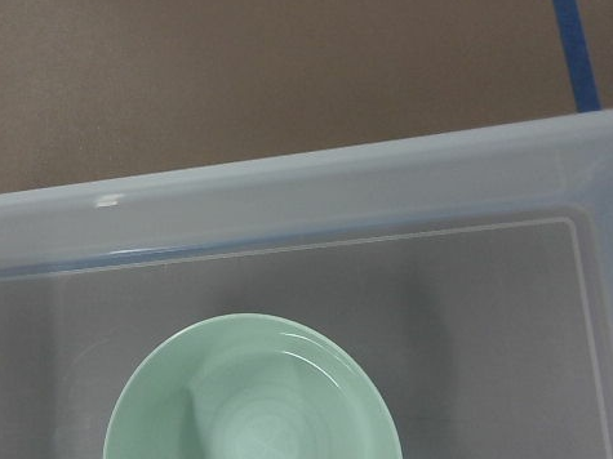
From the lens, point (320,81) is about 0.29m away.
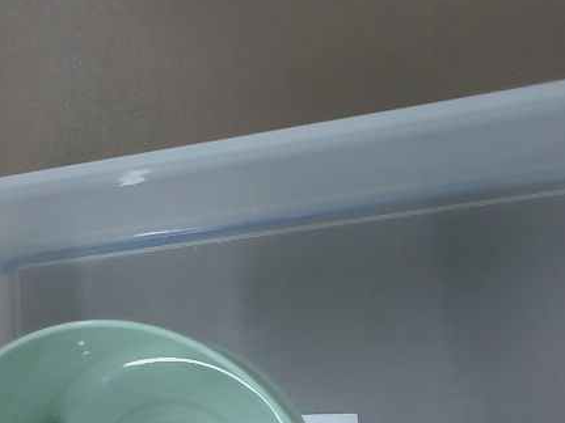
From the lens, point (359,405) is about 0.26m away.
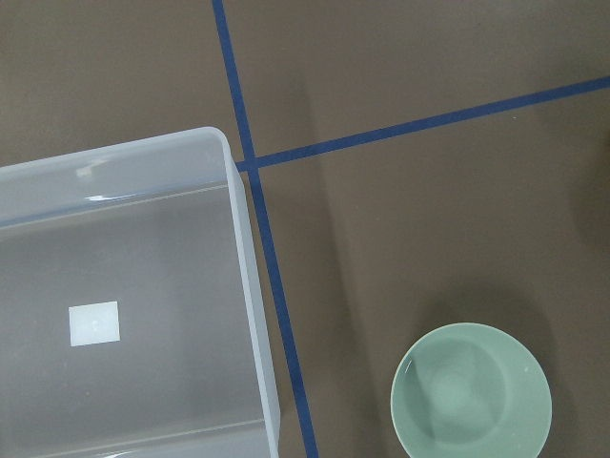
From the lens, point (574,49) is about 0.42m away.
